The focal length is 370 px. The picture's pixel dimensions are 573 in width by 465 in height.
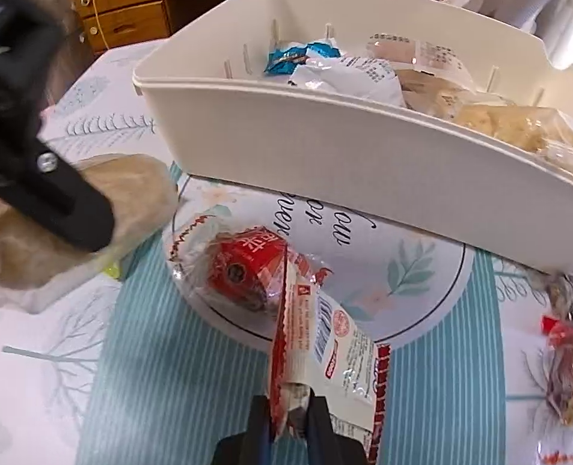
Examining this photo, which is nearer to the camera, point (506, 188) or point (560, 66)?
point (506, 188)

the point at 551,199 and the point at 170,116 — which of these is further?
the point at 170,116

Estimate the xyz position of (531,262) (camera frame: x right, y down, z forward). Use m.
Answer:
(0.156, 0.011, 0.197)

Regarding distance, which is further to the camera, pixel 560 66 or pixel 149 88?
pixel 560 66

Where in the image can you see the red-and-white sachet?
[329,354]

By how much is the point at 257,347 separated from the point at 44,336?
136 mm

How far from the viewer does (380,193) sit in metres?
0.208

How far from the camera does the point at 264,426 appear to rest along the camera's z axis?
89 millimetres

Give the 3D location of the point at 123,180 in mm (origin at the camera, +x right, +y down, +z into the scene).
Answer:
(-56, -20, 118)

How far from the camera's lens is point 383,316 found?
189 mm

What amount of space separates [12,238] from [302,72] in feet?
0.659

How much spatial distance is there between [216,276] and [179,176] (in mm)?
111

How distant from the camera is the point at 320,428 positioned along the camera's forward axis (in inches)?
3.42

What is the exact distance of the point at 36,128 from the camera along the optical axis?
2.68 inches

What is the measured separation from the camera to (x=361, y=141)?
0.180 meters

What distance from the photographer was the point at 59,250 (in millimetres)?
88

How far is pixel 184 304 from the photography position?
0.196m

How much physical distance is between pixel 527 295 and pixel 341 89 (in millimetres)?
173
